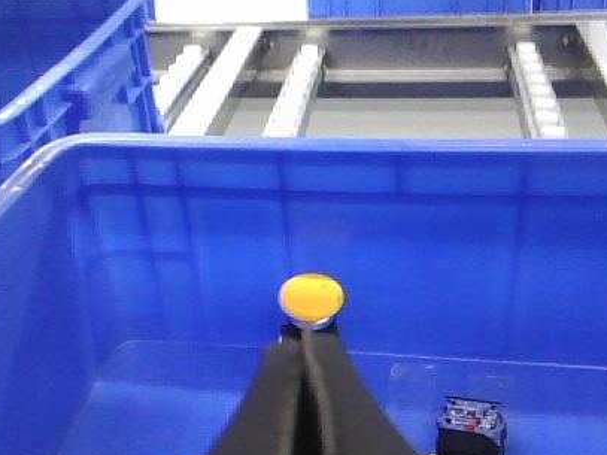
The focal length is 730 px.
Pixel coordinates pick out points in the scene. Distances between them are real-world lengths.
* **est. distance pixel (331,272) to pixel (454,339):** 8.9 cm
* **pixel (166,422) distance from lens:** 44.6 cm
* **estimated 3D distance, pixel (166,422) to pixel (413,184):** 20.6 cm
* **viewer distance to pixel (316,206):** 42.0 cm
